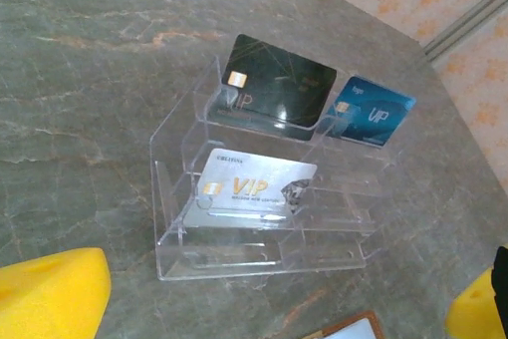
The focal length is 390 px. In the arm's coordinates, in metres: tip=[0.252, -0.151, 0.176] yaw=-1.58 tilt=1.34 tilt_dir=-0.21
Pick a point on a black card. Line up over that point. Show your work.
Black card: at (279, 87)
Where the gripper would land: below the picture
Gap right in the picture ≈ 0.038 m
Gap up in the picture ≈ 0.159 m
Picture right, in the arm's axes = (cos(yaw), sin(yaw)) = (cos(-1.58), sin(-1.58)) = (-0.009, -1.000)
Picture up, in the arm's axes = (-sin(yaw), cos(yaw)) = (1.000, -0.009)
Move = gap right · picture right + gap up · picture up = 0.038 · (-0.009, -1.000) + 0.159 · (1.000, -0.009) = (0.159, -0.039) m
New position = tip + move = (0.252, -0.151) + (0.159, -0.039) = (0.411, -0.190) m
Length of the move = √(0.159² + (-0.039)²) = 0.164 m
Already lined up (within 0.02 m)? 0.164 ≥ 0.02, so no
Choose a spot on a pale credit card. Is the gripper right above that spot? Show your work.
Pale credit card: at (253, 185)
Where the gripper would land: below the picture
Gap right in the picture ≈ 0.053 m
Gap up in the picture ≈ 0.113 m
Picture right, in the arm's axes = (cos(yaw), sin(yaw)) = (cos(-1.58), sin(-1.58)) = (-0.009, -1.000)
Picture up, in the arm's axes = (-sin(yaw), cos(yaw)) = (1.000, -0.009)
Move = gap right · picture right + gap up · picture up = 0.053 · (-0.009, -1.000) + 0.113 · (1.000, -0.009) = (0.113, -0.054) m
New position = tip + move = (0.252, -0.151) + (0.113, -0.054) = (0.365, -0.205) m
Length of the move = √(0.113² + (-0.054)²) = 0.125 m
Lined up (within 0.02 m)? 0.125 ≥ 0.02, so no
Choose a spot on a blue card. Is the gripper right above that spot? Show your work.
Blue card: at (373, 111)
Where the gripper would land: below the picture
Gap right in the picture ≈ 0.129 m
Gap up in the picture ≈ 0.196 m
Picture right, in the arm's axes = (cos(yaw), sin(yaw)) = (cos(-1.58), sin(-1.58)) = (-0.009, -1.000)
Picture up, in the arm's axes = (-sin(yaw), cos(yaw)) = (1.000, -0.009)
Move = gap right · picture right + gap up · picture up = 0.129 · (-0.009, -1.000) + 0.196 · (1.000, -0.009) = (0.195, -0.131) m
New position = tip + move = (0.252, -0.151) + (0.195, -0.131) = (0.447, -0.282) m
Length of the move = √(0.195² + (-0.131)²) = 0.235 m
Lined up (within 0.02 m)? 0.235 ≥ 0.02, so no
